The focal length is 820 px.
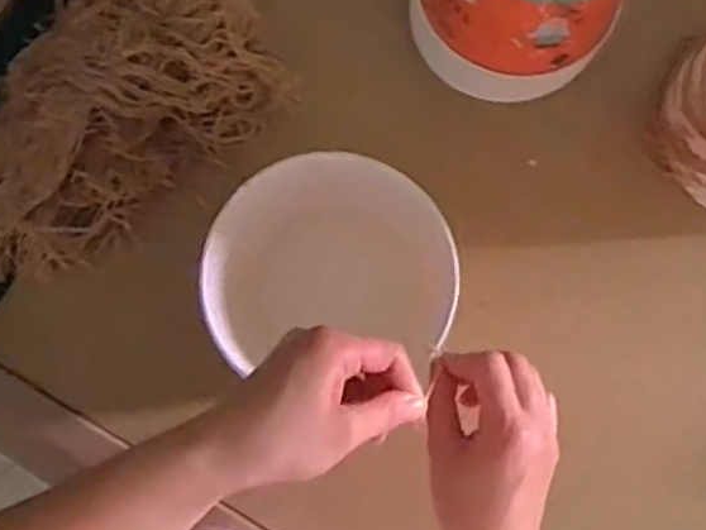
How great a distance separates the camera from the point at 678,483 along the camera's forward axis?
0.664 m

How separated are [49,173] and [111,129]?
62mm

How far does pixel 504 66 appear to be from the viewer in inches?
24.31

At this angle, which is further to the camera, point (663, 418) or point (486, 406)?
point (663, 418)

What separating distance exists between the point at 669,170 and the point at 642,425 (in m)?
0.207

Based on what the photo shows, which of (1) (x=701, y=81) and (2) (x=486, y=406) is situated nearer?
(2) (x=486, y=406)

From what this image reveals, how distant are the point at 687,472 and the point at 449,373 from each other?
11.08 inches

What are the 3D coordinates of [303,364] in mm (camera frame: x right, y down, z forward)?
(-25, 47, 400)

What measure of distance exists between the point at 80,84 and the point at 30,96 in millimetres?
39

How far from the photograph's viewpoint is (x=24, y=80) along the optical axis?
62.5 cm

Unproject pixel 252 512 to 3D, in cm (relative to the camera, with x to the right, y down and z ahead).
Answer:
(-8.0, 19.2, 66.0)

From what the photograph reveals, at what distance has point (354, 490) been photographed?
67.7 centimetres

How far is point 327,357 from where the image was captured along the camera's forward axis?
1.325 ft

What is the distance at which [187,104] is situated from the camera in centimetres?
63.2

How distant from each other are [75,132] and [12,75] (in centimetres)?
7.5

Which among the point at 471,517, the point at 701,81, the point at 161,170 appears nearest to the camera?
the point at 471,517

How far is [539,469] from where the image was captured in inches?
18.01

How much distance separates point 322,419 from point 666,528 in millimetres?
389

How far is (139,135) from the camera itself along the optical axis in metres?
0.627

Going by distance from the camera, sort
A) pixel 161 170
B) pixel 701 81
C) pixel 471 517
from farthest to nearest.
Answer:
pixel 161 170 > pixel 701 81 > pixel 471 517

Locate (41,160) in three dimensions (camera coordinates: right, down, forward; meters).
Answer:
(-0.247, -0.084, 0.635)

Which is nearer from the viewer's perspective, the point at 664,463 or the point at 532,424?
the point at 532,424

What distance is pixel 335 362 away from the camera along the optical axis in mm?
405
